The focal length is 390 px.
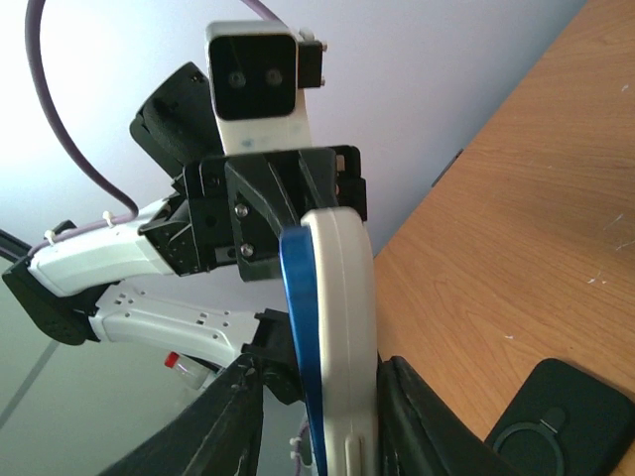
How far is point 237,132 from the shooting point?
20.1 centimetres

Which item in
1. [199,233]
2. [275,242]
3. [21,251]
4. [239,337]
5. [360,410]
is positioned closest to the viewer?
[360,410]

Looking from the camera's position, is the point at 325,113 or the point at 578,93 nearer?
the point at 578,93

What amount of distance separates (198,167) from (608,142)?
407mm

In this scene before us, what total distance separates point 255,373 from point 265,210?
0.091m

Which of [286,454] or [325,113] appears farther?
[325,113]

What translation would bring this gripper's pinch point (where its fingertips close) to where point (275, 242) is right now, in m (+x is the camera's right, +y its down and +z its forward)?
(-0.023, -0.029, 0.101)

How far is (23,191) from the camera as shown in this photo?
2.138ft

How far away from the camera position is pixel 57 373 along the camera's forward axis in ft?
2.662

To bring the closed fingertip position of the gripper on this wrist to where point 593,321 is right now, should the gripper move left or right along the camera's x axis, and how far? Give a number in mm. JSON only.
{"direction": "right", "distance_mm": 212}

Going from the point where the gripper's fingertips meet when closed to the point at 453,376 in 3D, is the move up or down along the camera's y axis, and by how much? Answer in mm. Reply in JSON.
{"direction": "down", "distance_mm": 106}

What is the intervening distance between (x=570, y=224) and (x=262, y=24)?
34.1 centimetres

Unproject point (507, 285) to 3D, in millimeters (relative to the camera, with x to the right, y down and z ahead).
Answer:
(194, 50, 394)

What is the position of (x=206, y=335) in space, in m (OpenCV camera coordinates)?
(-0.125, 0.113, 0.440)

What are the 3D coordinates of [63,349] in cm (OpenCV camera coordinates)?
(-52.7, 23.6, 79.9)

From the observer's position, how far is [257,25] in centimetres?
18.0

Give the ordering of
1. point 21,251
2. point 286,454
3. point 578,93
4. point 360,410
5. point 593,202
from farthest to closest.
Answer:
1. point 21,251
2. point 286,454
3. point 578,93
4. point 593,202
5. point 360,410

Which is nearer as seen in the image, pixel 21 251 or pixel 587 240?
pixel 587 240

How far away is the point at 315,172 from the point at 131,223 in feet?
0.813

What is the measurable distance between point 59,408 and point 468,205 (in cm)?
92.5

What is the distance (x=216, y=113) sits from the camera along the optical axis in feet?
0.633

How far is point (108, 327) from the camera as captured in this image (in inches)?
17.73

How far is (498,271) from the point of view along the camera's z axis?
0.417 meters

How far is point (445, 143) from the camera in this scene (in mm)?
719

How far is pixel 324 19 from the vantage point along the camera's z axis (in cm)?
63.6

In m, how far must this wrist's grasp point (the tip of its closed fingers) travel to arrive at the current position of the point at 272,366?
0.349

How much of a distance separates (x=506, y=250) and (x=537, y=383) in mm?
167
